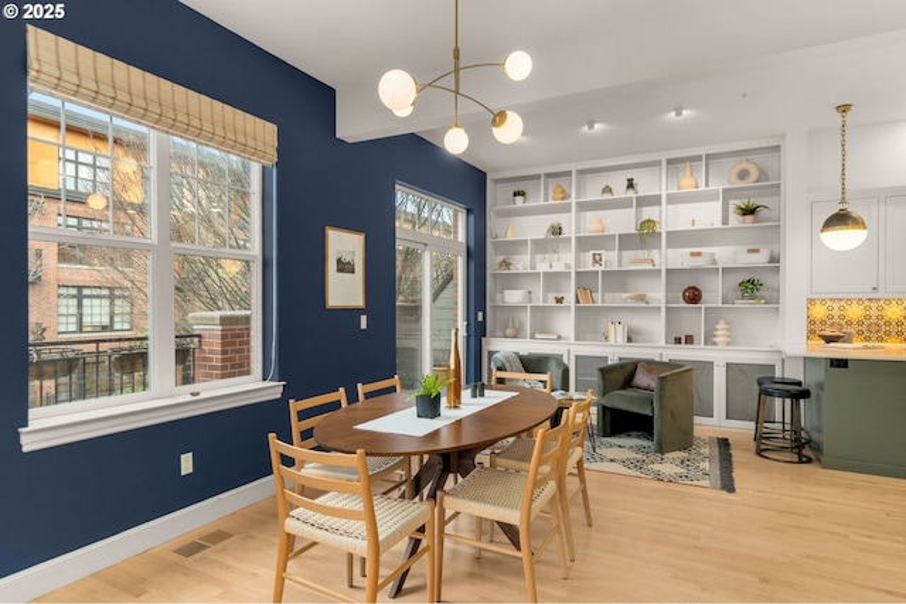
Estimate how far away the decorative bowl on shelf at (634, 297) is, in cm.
592.2
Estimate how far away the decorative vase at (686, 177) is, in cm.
567.6
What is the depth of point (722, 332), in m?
5.555
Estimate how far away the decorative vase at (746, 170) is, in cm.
545.7
